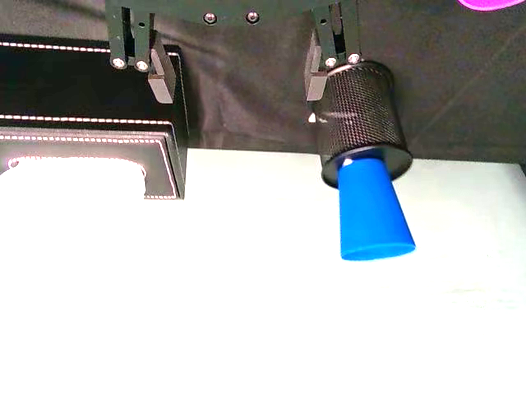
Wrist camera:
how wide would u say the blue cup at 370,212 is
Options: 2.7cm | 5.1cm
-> 5.1cm
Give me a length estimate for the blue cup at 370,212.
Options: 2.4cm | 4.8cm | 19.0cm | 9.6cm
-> 9.6cm
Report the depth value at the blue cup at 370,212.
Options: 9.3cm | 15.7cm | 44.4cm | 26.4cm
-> 26.4cm
